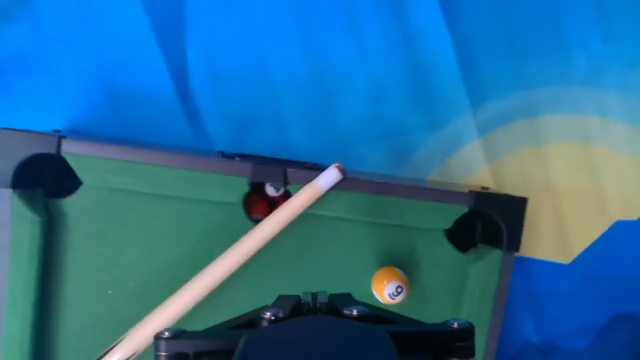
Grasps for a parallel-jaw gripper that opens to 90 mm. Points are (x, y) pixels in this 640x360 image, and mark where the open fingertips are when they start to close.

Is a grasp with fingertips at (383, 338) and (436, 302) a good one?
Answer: No

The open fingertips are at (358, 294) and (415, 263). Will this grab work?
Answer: Yes

